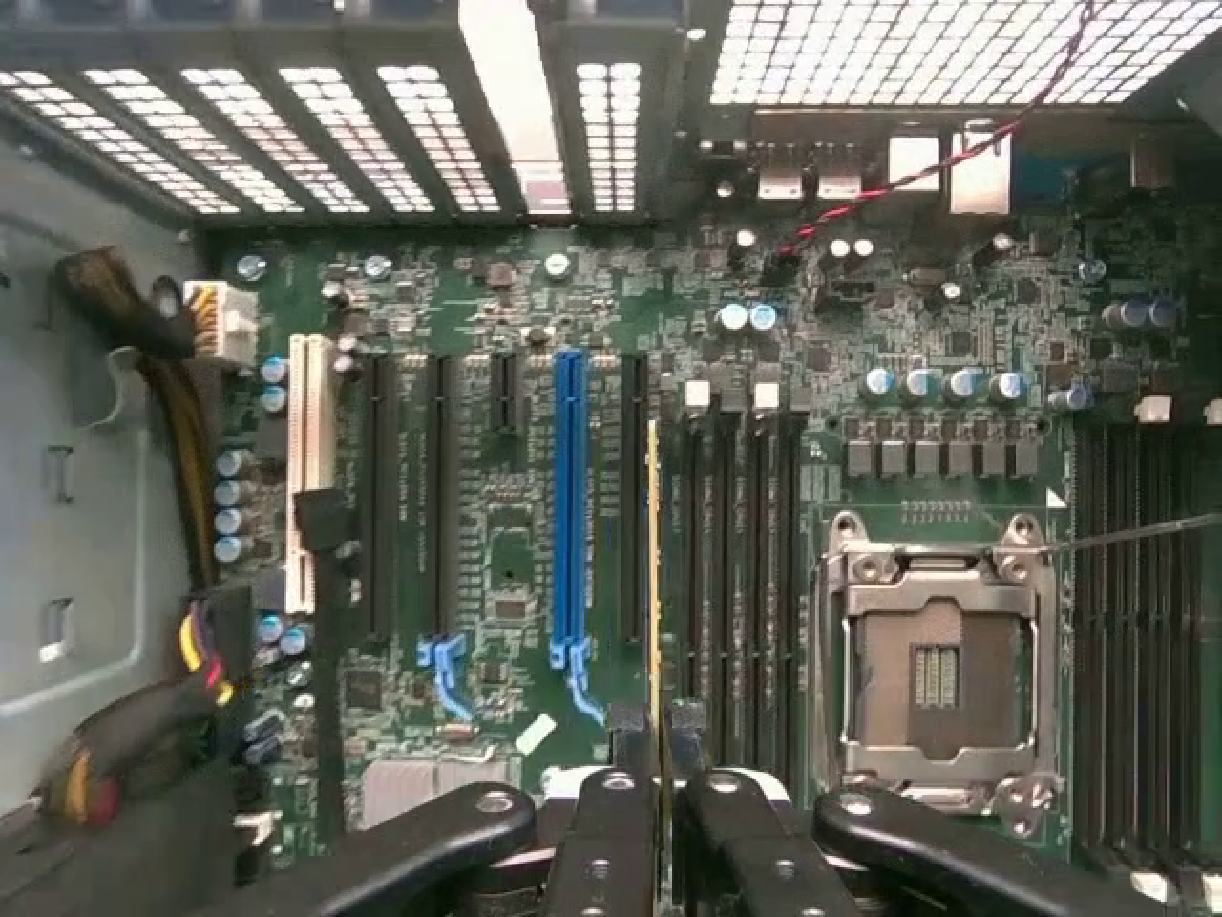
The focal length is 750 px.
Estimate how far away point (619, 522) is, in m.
0.241
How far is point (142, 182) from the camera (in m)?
0.205
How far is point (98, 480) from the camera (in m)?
0.199
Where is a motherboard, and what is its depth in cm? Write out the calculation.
Position in the image: (510, 449)
Endpoints: (216, 553), (1125, 527)
Size in pixels = sqrt((1125 - 216)^2 + (553 - 527)^2) = 909 px
Physical size ≈ 28.5 cm
Distance from the camera = focal length * physical size / size in pixels = 750 * 28.5 / 909 = 23.5 cm
